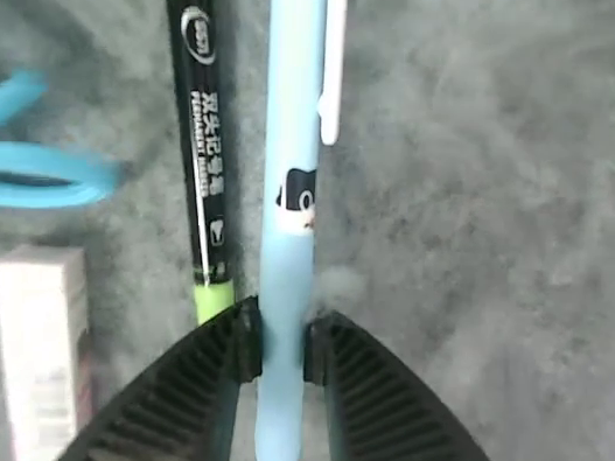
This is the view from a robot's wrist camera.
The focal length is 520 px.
(1) Say how much deeper the spot at x=149, y=76 sits than the blue pen at x=294, y=130. [inches] Format: JSON
Solution: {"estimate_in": 0.8}
(2) How far is the spot at x=354, y=84 from where the picture was taken? [inches] Format: JSON
Solution: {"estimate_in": 5.1}
(3) Depth to the spot at x=74, y=113, please. [inches] Format: JSON
Solution: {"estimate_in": 5.1}
(4) the depth at the spot at x=128, y=98? [inches] Format: JSON
Solution: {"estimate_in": 5.1}
